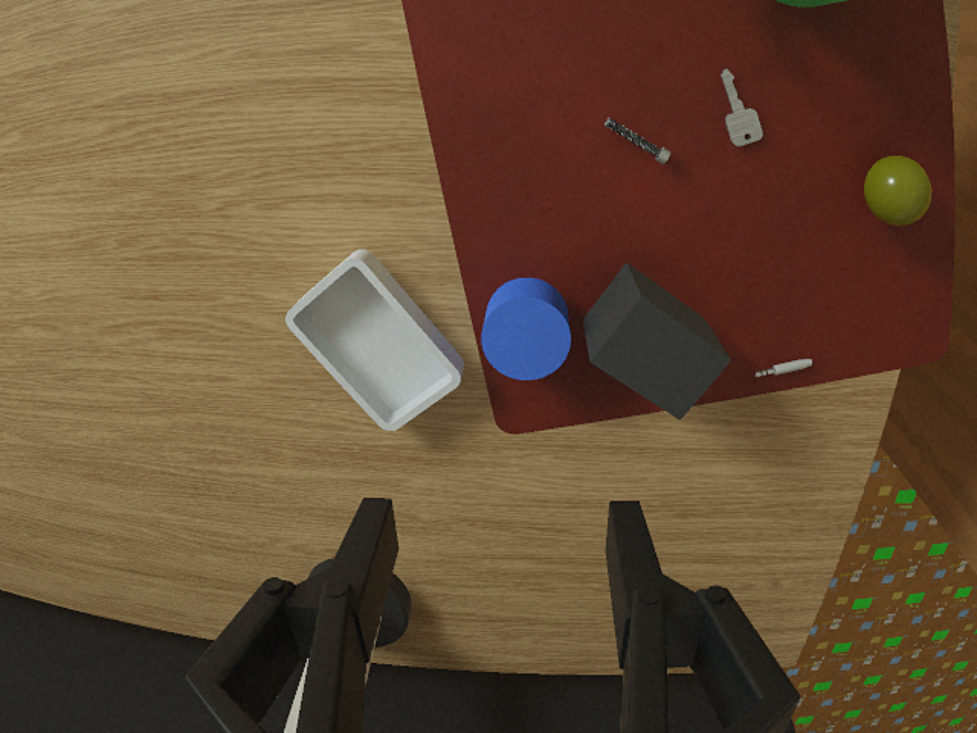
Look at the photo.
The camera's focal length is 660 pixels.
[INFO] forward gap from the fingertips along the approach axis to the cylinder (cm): 20.5
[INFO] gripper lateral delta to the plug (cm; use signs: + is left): -17.3
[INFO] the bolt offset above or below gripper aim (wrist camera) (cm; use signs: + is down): -7.9
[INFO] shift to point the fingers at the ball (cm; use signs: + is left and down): [-21.6, -6.6]
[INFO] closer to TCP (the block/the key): block
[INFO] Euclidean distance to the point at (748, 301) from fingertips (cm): 28.2
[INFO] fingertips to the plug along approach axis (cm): 23.6
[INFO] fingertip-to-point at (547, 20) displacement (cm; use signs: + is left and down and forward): [-1.4, -14.7, 24.3]
